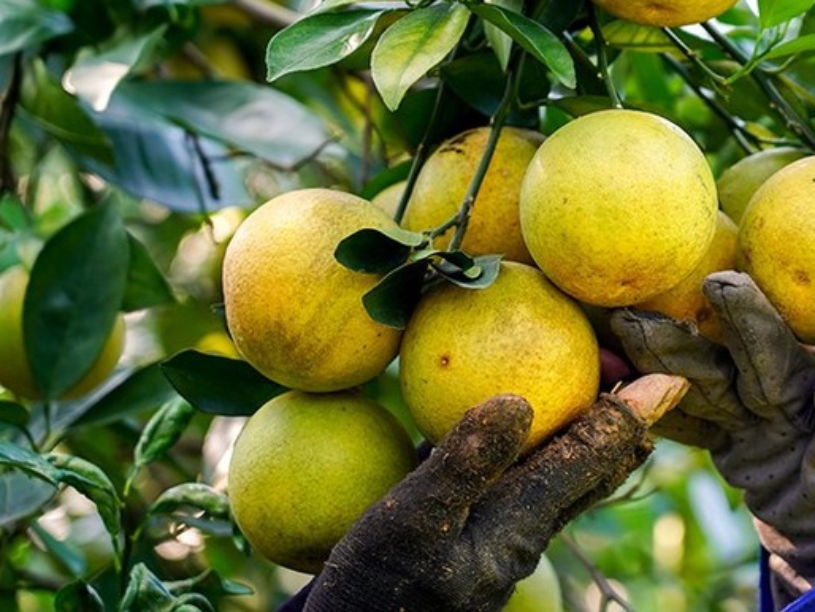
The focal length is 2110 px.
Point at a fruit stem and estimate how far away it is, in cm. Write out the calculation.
Pixel: (489, 148)
Edge pixels: (452, 249), (522, 51)
Span in the image = √((522 - 452)² + (249 - 51)²) = 210 px
Real span ≈ 8.3 cm
Distance from the camera = focal length · real span / span in the image = 2110 · 8.3 / 210 = 83.4 cm
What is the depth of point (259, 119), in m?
1.078
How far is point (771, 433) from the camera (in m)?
0.885
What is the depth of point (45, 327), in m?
0.980
